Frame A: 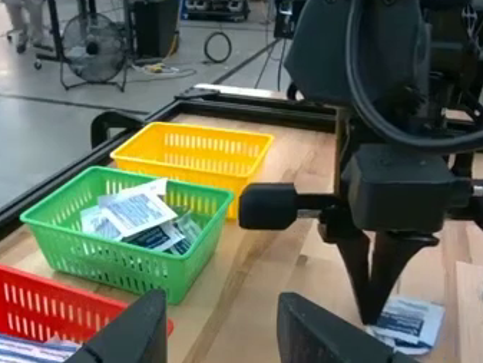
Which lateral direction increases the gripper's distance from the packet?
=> left
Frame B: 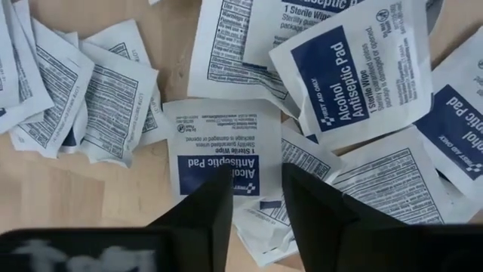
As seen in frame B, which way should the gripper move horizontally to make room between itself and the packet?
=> left
